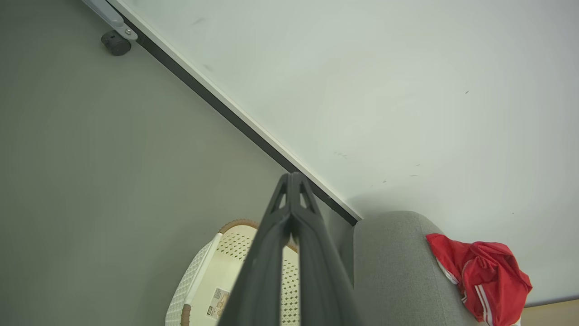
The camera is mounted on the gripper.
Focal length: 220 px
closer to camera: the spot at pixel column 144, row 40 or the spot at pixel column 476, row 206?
the spot at pixel column 144, row 40

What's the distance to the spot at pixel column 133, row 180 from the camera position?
45.9 centimeters

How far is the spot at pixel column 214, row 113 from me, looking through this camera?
71.5 centimeters

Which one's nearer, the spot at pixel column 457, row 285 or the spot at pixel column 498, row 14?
the spot at pixel column 498, row 14

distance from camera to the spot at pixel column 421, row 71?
54.5 centimeters

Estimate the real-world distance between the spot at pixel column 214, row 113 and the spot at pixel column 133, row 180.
34.2 centimeters

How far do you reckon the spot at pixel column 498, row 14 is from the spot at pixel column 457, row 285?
63.6 centimeters

